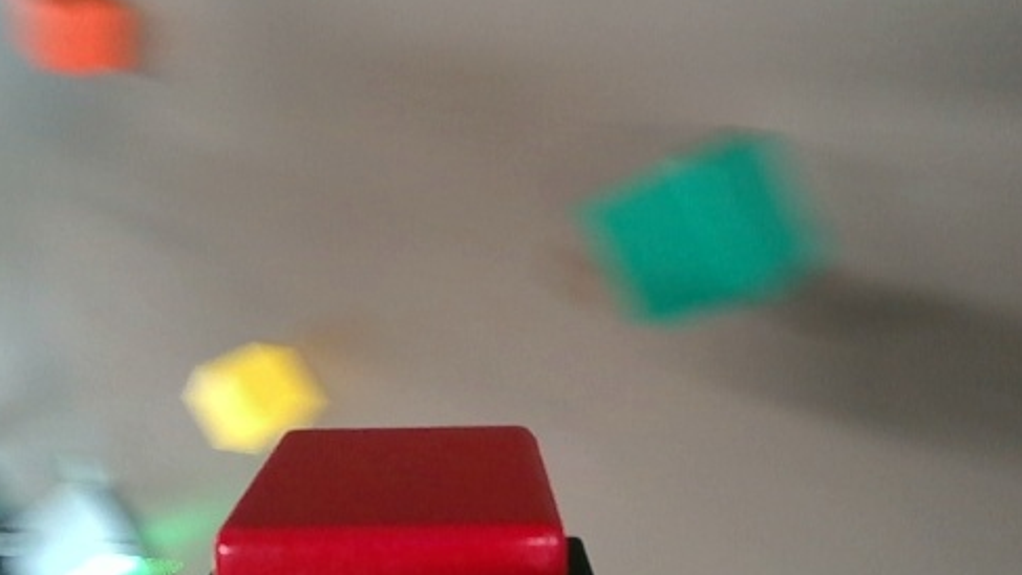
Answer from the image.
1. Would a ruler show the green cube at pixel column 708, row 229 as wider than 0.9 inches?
Yes.
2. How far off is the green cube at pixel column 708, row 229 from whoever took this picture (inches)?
The depth of the green cube at pixel column 708, row 229 is 9.9 inches.
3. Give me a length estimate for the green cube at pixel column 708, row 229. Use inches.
The longest side of the green cube at pixel column 708, row 229 is approximately 2.9 inches.
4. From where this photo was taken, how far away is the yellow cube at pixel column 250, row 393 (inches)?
Measured from the camera, the yellow cube at pixel column 250, row 393 is 21.5 inches away.
